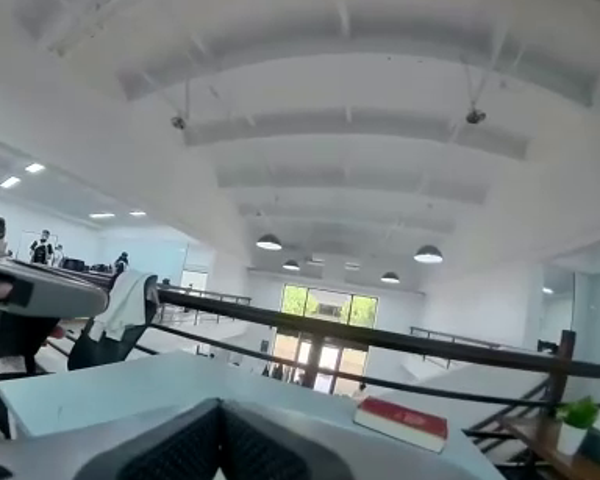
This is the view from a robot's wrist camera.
In the actual world, the spot at pixel 122,110 is how far from the spot at pixel 336,311? No need to be exact.
=> 634cm.
Is a red book visible? Reply YES or NO.
=> YES.
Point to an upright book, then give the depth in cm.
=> No upright book visible.
